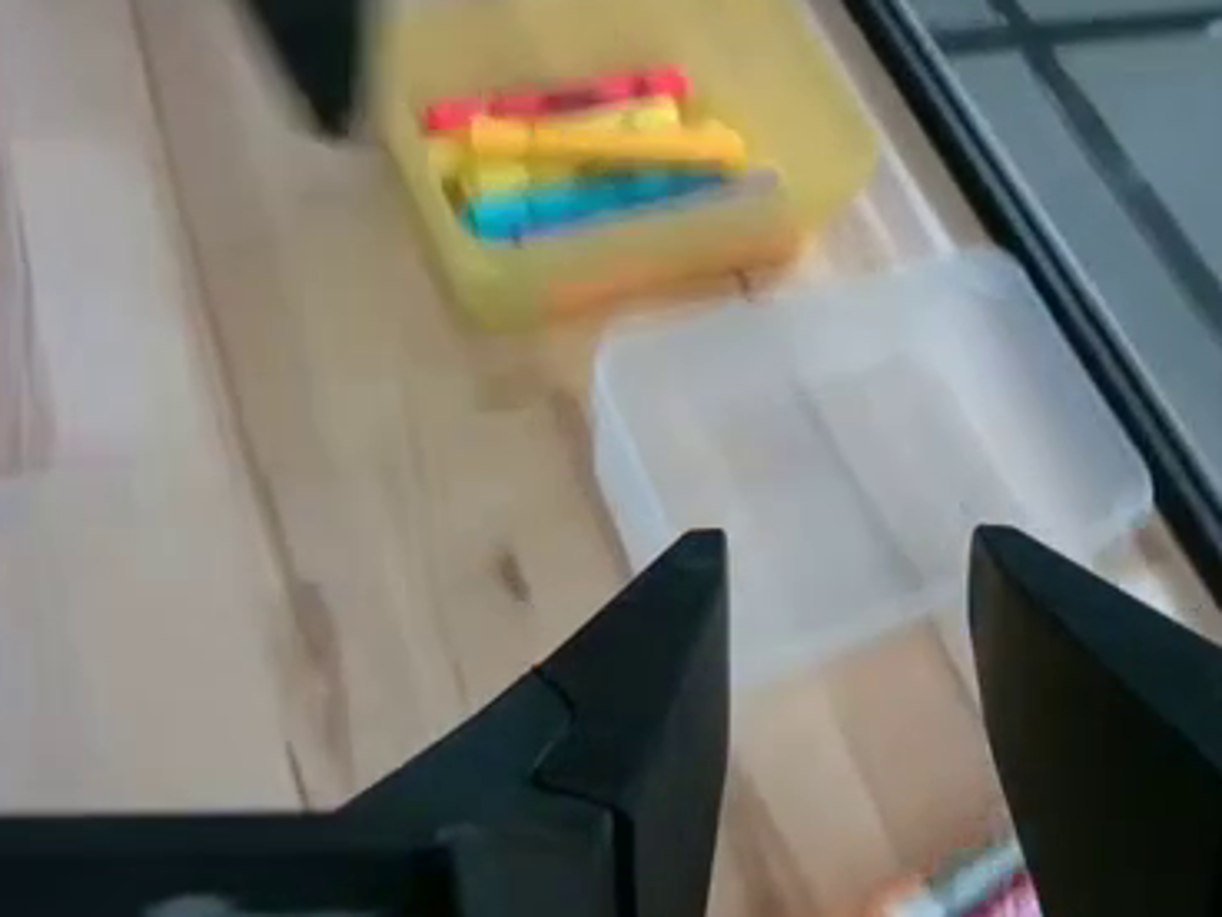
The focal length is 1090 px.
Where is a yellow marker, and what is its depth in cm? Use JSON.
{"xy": [702, 144], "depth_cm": 49.1}
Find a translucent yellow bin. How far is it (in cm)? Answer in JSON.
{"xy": [718, 24], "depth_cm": 51.7}
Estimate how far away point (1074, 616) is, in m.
0.088
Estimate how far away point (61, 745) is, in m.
0.322
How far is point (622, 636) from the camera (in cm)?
8.2
